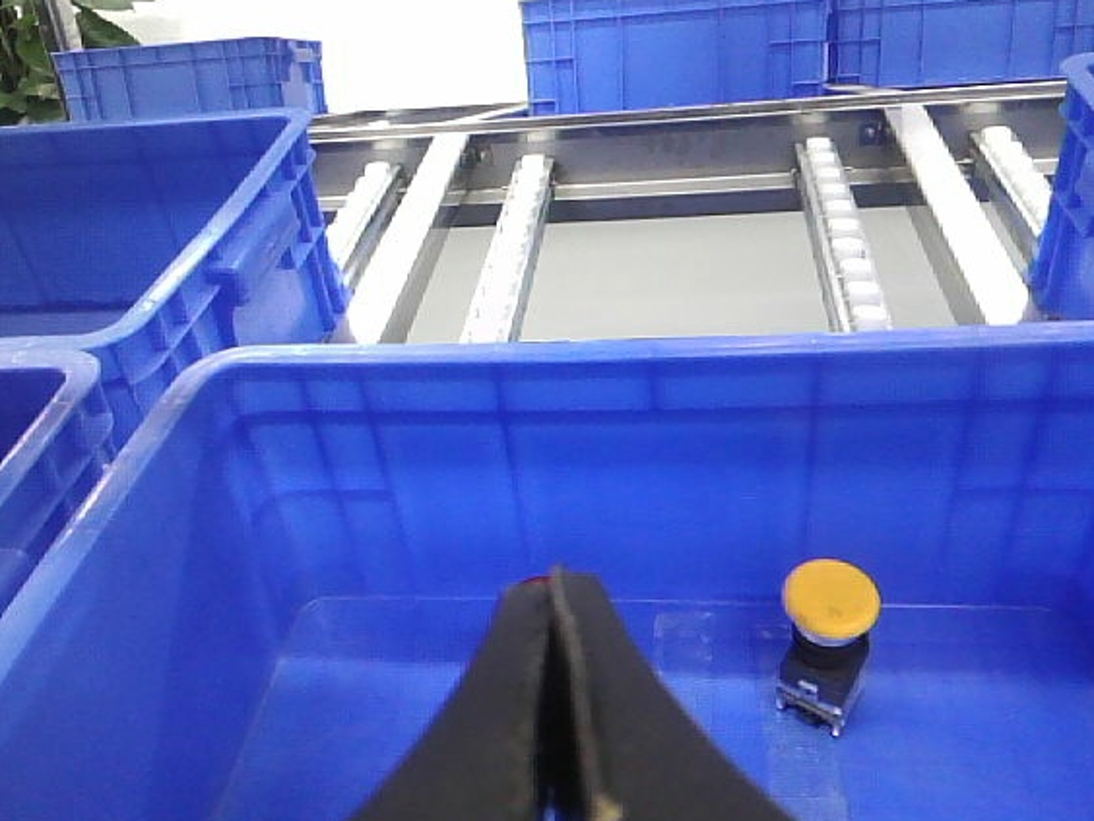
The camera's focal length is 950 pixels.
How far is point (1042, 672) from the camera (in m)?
0.450
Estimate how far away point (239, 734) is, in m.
0.458
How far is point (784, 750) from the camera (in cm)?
43.5
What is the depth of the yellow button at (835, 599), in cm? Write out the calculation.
Physical size ~ 3.8 cm
Edge pixels: (784, 599), (879, 599)
Size in pixels = 879 - 784 = 95 px
Distance from the camera = focal length * physical size / size in pixels = 950 * 3.8 / 95 = 38.0 cm
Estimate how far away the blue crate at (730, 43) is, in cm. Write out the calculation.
Physical size ~ 41.8 cm
Edge pixels: (527, 60), (825, 35)
Size in pixels = sqrt((825 - 527)**2 + (60 - 35)**2) = 299 px
Distance from the camera = focal length * physical size / size in pixels = 950 * 41.8 / 299 = 132.8 cm
